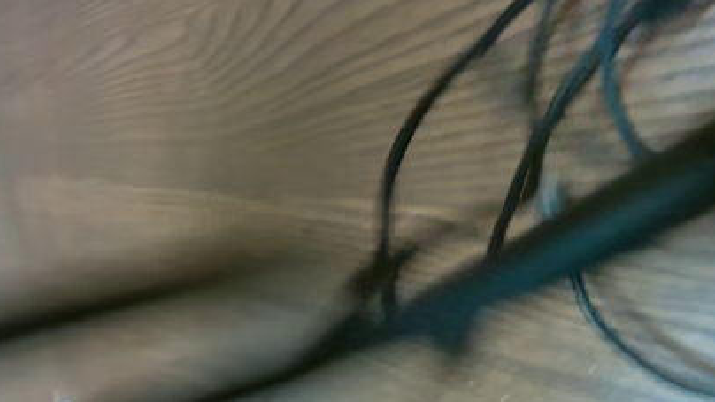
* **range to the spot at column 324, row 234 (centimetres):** 35.7
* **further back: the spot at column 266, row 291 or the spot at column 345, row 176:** spot at column 266, row 291
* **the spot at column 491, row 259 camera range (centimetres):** 27.2
